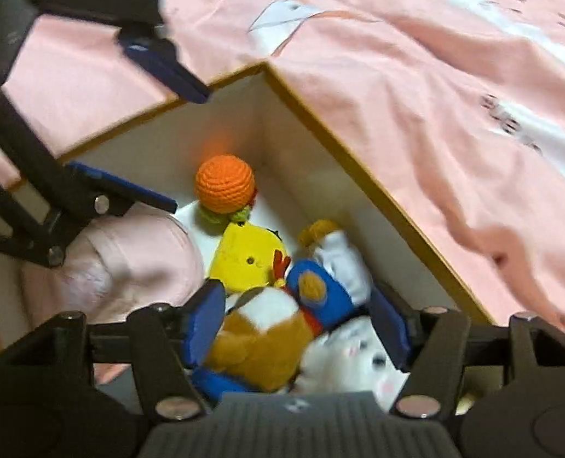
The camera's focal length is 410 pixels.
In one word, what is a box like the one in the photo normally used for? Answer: storage
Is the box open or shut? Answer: open
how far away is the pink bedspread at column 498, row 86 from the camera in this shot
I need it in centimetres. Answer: About 37.6 centimeters
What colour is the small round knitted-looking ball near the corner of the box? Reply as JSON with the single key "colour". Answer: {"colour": "orange"}
